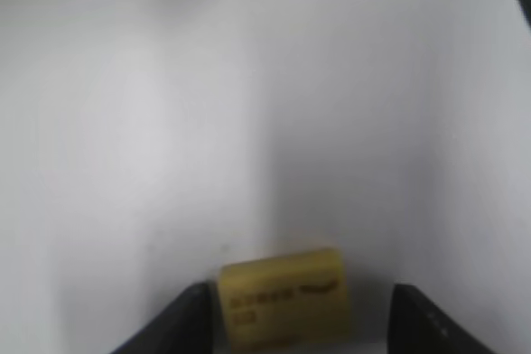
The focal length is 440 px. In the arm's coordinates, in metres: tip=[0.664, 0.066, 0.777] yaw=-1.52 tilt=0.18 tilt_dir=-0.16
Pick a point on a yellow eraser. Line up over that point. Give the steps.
Yellow eraser: pixel (285, 301)
Going straight down, the gripper lands at: (299, 318)
Gap right in the picture ≈ -0.004 m
Gap up in the picture ≈ 0.006 m
Picture right, in the arm's axes = (cos(yaw), sin(yaw)) = (cos(-1.52), sin(-1.52)) = (0.051, -0.999)
Picture up, in the arm's axes = (-sin(yaw), cos(yaw)) = (0.999, 0.051)
Move = gap right * picture right + gap up * picture up = -0.004 * (0.051, -0.999) + 0.006 * (0.999, 0.051) = (0.006, 0.004) m
Goal = tip + move = (0.664, 0.066) + (0.006, 0.004) = (0.670, 0.070) m
Distance to move = sqrt(0.006^2 + 0.004^2) = 0.007 m
Lined up already (within 0.02 m)? 0.007 < 0.02, so yes
